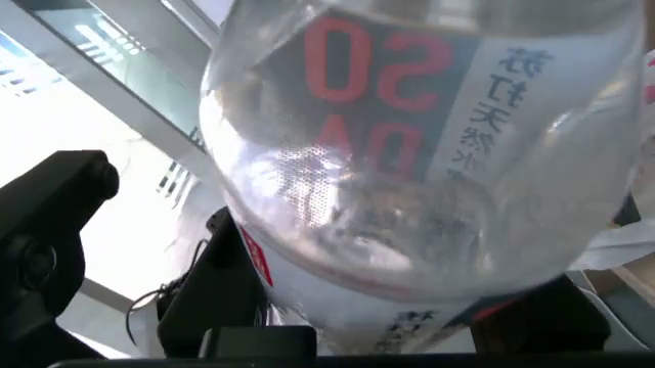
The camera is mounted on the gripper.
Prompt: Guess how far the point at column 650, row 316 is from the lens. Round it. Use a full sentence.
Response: The point at column 650, row 316 sits 0.92m from the camera.

